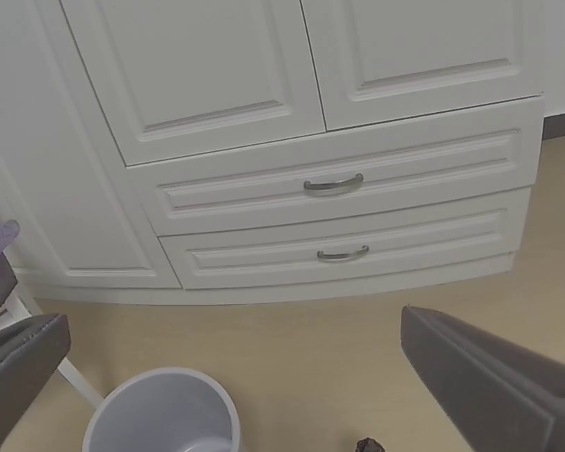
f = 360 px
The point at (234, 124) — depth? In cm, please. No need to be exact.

60 cm.

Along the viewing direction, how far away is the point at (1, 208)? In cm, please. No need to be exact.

79 cm.

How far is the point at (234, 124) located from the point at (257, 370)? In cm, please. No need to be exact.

53 cm.

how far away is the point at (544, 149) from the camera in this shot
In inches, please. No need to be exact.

45 in.

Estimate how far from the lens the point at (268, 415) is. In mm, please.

705 mm.

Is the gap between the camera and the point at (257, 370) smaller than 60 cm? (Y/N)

N.

